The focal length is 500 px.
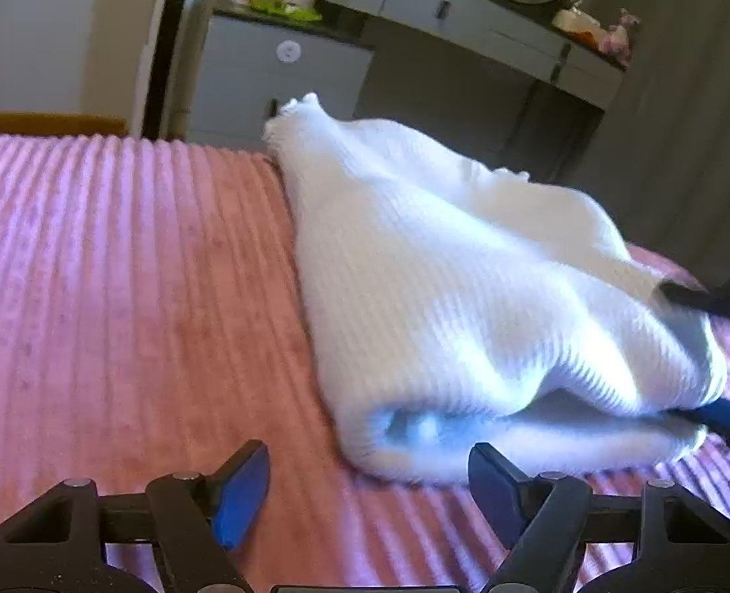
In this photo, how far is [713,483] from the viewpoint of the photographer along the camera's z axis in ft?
0.694

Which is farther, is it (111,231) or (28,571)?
(111,231)

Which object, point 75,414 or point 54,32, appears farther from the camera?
point 54,32

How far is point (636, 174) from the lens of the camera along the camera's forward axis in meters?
1.225

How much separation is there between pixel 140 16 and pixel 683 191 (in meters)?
1.640

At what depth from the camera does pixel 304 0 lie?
4.046 feet

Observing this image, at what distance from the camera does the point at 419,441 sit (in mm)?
159

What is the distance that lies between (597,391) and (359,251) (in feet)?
0.350

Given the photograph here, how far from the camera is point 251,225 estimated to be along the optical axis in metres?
0.269

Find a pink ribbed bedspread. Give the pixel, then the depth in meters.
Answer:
(54,292), 0.176 meters

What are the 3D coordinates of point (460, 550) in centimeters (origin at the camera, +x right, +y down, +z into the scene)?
(3.1, 8.2, 14.4)

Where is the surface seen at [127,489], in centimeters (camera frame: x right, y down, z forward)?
(-7.0, 5.5, 12.5)

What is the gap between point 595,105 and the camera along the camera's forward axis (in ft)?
4.319

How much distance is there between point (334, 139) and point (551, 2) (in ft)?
5.134

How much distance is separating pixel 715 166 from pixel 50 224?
4.304 feet

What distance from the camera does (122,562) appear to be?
0.346 ft

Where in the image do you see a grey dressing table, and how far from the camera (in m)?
[470, 20], 1.099 m

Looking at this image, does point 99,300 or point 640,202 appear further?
point 640,202

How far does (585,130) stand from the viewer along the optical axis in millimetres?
1429

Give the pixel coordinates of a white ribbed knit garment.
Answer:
[470, 306]
